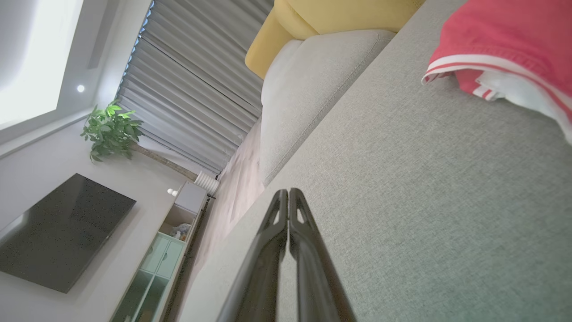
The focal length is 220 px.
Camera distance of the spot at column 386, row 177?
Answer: The camera is separated from the spot at column 386, row 177 by 21.0 centimeters.
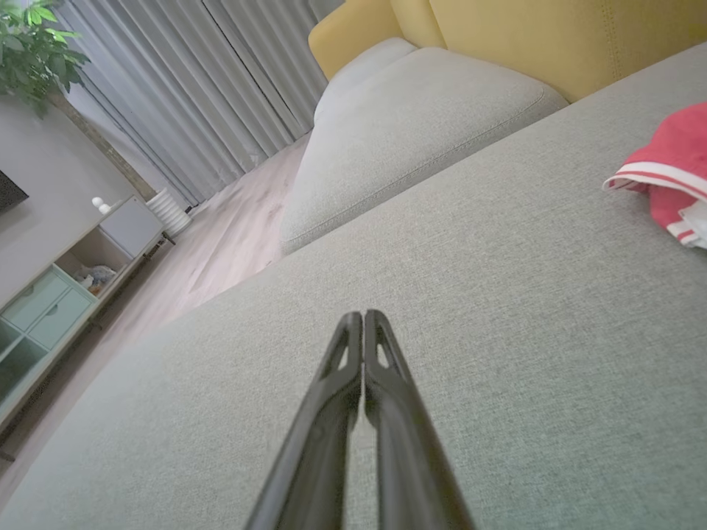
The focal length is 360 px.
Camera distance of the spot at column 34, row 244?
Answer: The camera is separated from the spot at column 34, row 244 by 238.5 centimeters.
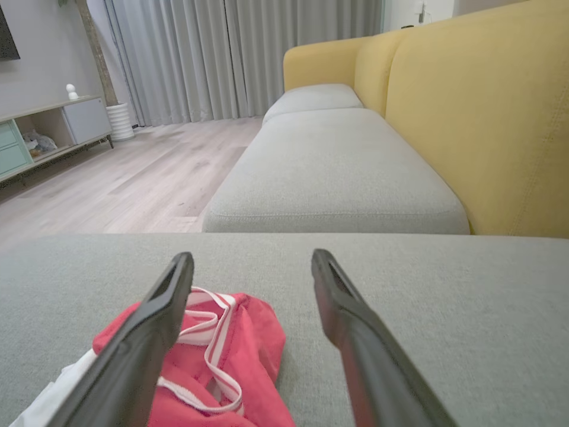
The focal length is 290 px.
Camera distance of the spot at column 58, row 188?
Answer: The camera is separated from the spot at column 58, row 188 by 188.9 centimeters.
